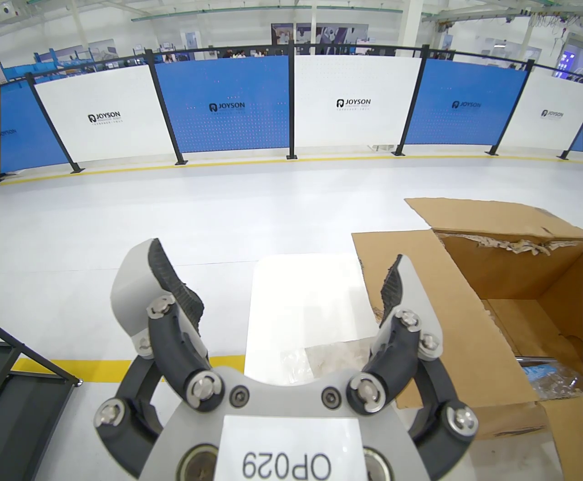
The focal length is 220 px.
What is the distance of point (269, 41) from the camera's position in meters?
4.734

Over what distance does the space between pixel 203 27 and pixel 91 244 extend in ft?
18.465

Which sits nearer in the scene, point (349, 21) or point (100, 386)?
point (100, 386)

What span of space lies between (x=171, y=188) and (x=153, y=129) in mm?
936

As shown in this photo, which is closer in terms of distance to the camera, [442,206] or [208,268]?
[442,206]

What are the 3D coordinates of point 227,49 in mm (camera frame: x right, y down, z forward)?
(-577, -2039, 2146)

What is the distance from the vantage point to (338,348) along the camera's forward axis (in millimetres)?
352

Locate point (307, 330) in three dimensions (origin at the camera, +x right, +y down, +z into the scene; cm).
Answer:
(4.2, 14.6, 37.5)

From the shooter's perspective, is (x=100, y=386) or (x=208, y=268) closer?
(x=100, y=386)

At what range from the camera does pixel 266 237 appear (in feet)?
5.182

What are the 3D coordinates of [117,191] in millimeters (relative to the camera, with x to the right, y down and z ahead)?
(-1714, -570, 2178)

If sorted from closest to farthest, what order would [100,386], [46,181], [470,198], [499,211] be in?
1. [499,211]
2. [100,386]
3. [470,198]
4. [46,181]

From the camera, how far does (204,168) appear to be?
2.559m

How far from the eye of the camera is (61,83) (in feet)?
6.858

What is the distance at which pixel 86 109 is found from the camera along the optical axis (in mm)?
2286

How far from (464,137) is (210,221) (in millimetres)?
3446

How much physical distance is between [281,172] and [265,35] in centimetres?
453.8

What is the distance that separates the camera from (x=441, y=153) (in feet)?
9.714

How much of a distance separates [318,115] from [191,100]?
146.1 centimetres

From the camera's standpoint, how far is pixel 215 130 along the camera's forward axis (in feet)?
8.430

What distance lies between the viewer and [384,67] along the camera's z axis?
225.8cm

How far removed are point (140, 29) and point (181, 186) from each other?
512.0 cm

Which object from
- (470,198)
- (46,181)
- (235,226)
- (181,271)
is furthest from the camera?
(46,181)
